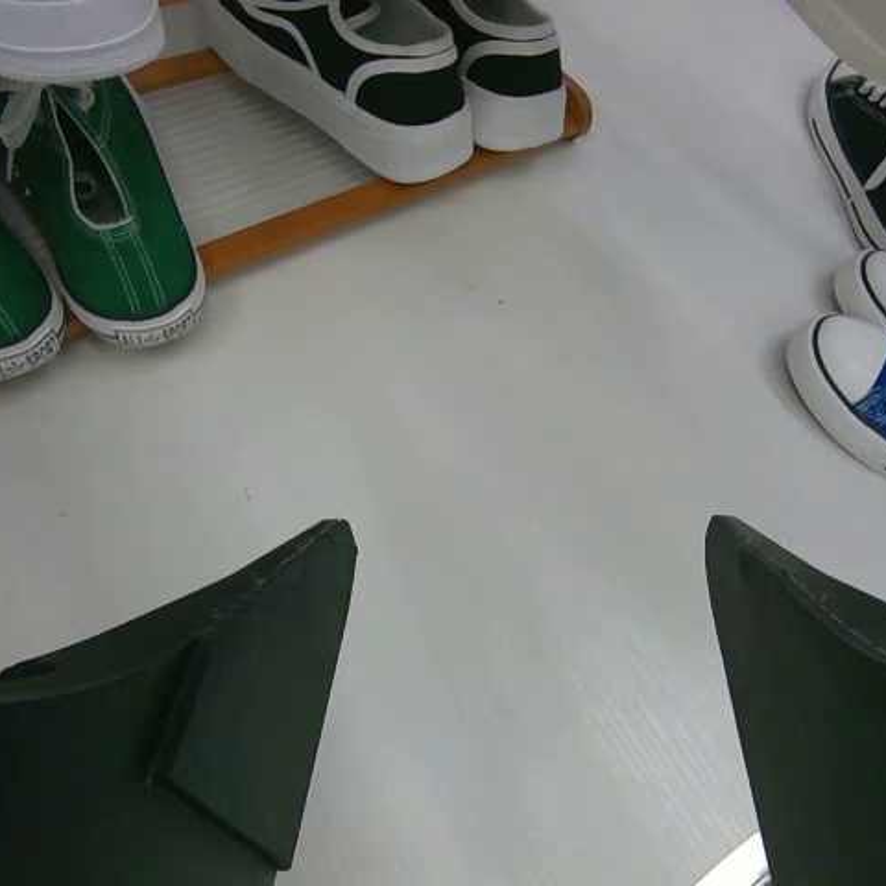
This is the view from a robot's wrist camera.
Q1. In a left-right flipped copy of this image, is the gripper to the left or right of the white sneaker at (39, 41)?
A1. left

Q2. If a hand at the photo's centre reaches for the white sneaker, does it go left or right?
A2. left

